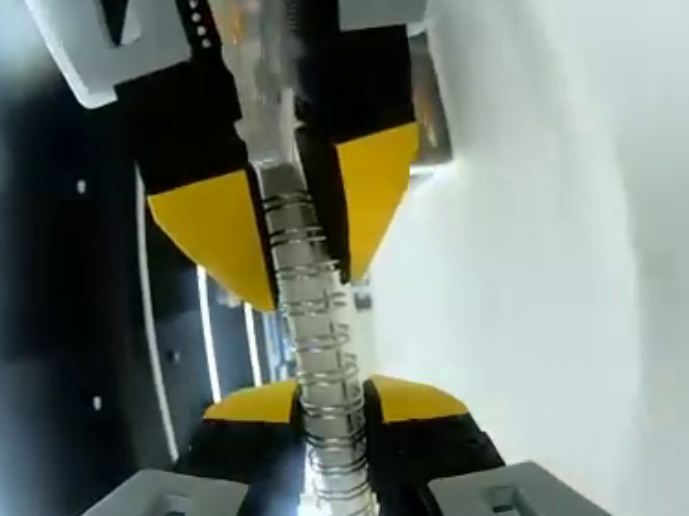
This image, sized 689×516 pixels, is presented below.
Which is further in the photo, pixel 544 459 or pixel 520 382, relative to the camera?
pixel 520 382

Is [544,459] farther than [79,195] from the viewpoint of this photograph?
No

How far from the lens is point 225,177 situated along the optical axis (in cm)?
6.8

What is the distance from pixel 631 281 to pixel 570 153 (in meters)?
0.07

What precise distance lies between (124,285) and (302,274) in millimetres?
3532

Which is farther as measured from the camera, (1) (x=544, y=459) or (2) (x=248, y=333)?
(2) (x=248, y=333)

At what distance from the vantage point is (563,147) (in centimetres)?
17.5

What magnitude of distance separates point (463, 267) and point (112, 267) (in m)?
3.29

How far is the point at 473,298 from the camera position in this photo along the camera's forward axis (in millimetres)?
338

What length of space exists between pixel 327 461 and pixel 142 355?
12.087ft

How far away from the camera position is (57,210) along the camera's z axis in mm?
2266

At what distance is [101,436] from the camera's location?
2.37 meters

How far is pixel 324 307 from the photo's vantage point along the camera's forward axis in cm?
9.8

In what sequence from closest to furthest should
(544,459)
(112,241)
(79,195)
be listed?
(544,459) → (79,195) → (112,241)

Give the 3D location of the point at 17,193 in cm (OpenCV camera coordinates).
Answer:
(-213.1, -32.1, 186.2)

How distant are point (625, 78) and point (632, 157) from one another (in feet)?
0.11

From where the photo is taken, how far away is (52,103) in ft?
7.05

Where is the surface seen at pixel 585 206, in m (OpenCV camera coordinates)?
(0.120, -0.021, 0.167)

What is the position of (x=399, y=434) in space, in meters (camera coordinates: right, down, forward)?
(0.012, 0.038, 0.078)

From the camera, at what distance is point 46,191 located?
84.51 inches

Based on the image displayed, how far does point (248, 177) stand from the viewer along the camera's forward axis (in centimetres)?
7.1

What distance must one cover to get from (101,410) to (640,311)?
10.781 ft

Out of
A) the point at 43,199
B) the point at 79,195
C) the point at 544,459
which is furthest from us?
the point at 79,195
